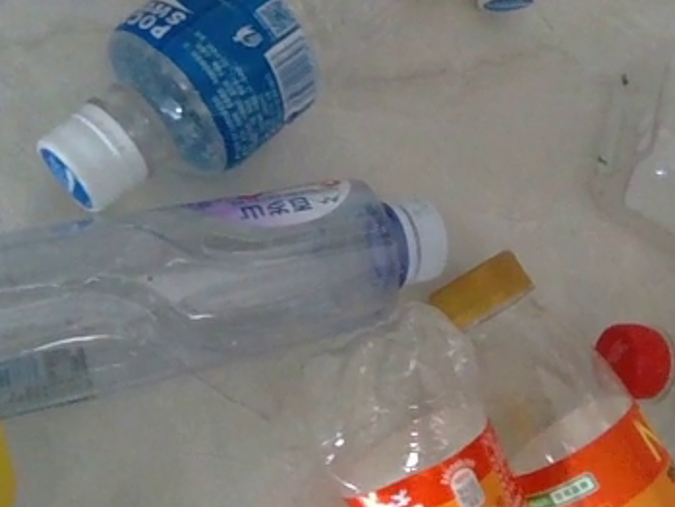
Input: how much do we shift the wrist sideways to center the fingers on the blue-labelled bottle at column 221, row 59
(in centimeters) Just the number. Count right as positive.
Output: -5.2
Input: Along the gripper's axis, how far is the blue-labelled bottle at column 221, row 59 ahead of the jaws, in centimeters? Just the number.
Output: 16.7
